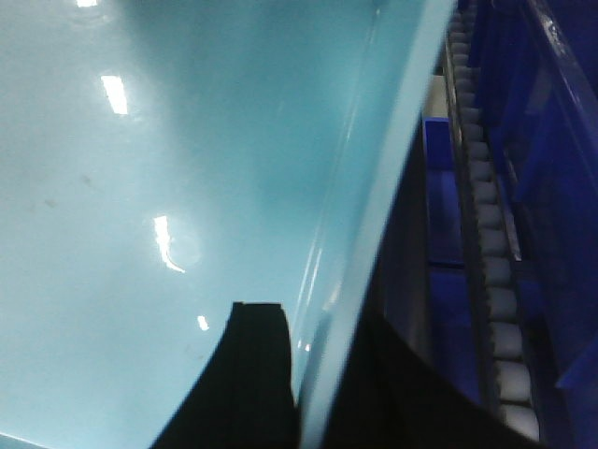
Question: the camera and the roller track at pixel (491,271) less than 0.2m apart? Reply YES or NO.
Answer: NO

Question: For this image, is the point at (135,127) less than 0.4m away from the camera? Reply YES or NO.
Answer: YES

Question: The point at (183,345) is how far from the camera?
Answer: 0.176m

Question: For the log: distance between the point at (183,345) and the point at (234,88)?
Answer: 0.099m

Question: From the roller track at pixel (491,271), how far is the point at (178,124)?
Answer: 0.366m

